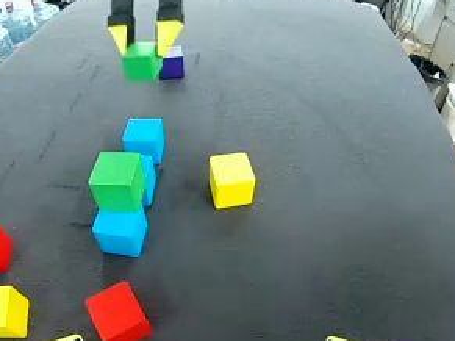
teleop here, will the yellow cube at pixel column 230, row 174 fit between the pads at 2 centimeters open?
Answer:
No
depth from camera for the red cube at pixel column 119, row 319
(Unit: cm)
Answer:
18.6 centimeters
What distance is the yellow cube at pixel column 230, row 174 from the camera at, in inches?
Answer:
9.7 inches
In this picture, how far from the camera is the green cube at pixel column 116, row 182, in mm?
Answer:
206 millimeters
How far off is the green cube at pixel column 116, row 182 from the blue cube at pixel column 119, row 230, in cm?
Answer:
3.4 centimeters
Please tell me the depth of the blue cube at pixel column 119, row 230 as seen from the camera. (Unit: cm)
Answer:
21.9 centimeters
